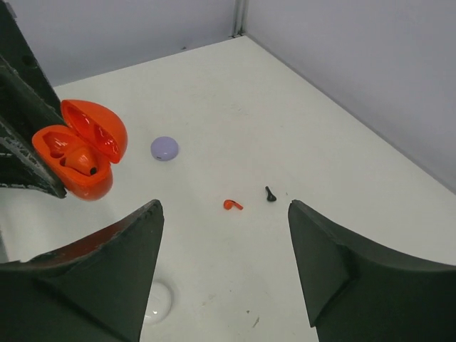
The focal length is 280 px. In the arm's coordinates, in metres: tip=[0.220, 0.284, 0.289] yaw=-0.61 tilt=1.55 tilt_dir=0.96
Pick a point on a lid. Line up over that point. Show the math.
Lid: pixel (97, 124)
Going straight down, the gripper lands at: (206, 314)
Offset right in the image: about -0.069 m
Offset up in the image: about 0.027 m
Image right, in the arm's axes = (cos(yaw), sin(yaw)) = (cos(-0.61), sin(-0.61)) = (0.820, -0.573)
Image up, in the arm's axes = (-sin(yaw), cos(yaw)) = (0.573, 0.820)
Move = offset right * image right + offset up * image up = -0.069 * (0.820, -0.573) + 0.027 * (0.573, 0.820) = (-0.041, 0.062) m
Goal = tip + move = (0.220, 0.284) + (-0.041, 0.062) = (0.179, 0.346) m
Length of the move = sqrt((-0.041)^2 + 0.062^2) = 0.074 m
Lined up already (within 0.02 m)? 0.074 >= 0.02, so no
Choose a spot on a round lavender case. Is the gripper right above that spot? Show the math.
Round lavender case: pixel (164, 147)
Going straight down, the gripper lands at: (206, 314)
Offset right in the image: about -0.092 m
Offset up in the image: about 0.268 m
Image right, in the arm's axes = (cos(yaw), sin(yaw)) = (cos(-0.61), sin(-0.61)) = (0.820, -0.573)
Image up, in the arm's axes = (-sin(yaw), cos(yaw)) = (0.573, 0.820)
Move = offset right * image right + offset up * image up = -0.092 * (0.820, -0.573) + 0.268 * (0.573, 0.820) = (0.078, 0.272) m
Goal = tip + move = (0.220, 0.284) + (0.078, 0.272) = (0.298, 0.556) m
Length of the move = sqrt(0.078^2 + 0.272^2) = 0.283 m
Lined up (within 0.02 m)? 0.283 >= 0.02, so no
